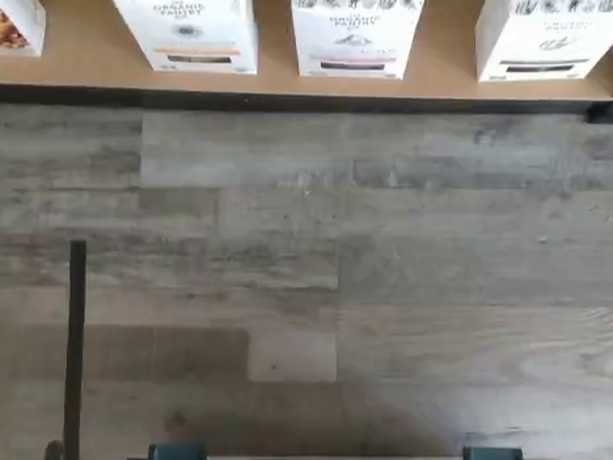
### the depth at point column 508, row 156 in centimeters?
about 97.7 centimetres

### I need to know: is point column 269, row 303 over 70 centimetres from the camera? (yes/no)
yes

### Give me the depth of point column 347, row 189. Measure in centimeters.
about 97.6 centimetres

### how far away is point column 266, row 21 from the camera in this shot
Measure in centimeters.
about 93.8 centimetres

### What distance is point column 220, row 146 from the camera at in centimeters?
about 99.1 centimetres

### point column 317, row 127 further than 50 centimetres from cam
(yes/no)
yes

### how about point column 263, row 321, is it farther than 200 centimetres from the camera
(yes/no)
no

